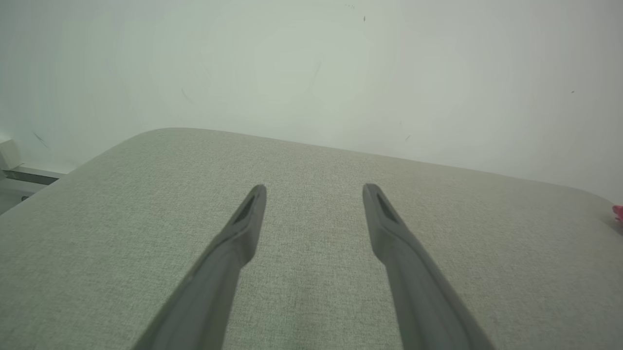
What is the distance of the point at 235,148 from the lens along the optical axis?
39.4 cm

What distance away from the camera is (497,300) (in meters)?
0.213

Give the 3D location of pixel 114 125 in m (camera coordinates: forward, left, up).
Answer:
(0.612, 0.536, 0.163)

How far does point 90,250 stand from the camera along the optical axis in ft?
0.668

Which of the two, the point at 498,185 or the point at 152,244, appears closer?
the point at 152,244

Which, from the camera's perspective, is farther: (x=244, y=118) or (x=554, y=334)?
(x=244, y=118)

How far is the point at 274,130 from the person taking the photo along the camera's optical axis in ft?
2.044

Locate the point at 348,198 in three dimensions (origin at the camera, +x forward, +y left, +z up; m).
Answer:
(0.306, -0.048, -0.016)

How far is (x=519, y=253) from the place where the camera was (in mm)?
266

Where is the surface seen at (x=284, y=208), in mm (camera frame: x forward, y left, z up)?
(273, 32, -26)

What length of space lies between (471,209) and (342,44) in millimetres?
430

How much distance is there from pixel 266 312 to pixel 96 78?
2.360 feet

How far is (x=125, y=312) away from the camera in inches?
6.57

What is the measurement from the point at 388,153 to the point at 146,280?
23.89 inches

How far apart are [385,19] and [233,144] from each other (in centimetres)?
42.1

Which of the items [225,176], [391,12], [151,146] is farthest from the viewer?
[391,12]

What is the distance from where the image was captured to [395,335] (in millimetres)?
172

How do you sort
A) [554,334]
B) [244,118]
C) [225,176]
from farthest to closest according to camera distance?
[244,118] → [225,176] → [554,334]

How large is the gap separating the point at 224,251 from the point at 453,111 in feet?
2.243

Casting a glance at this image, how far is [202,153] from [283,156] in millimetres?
127

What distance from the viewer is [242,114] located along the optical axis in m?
0.602

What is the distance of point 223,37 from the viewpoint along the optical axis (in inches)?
20.22

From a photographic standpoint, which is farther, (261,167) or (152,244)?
(261,167)
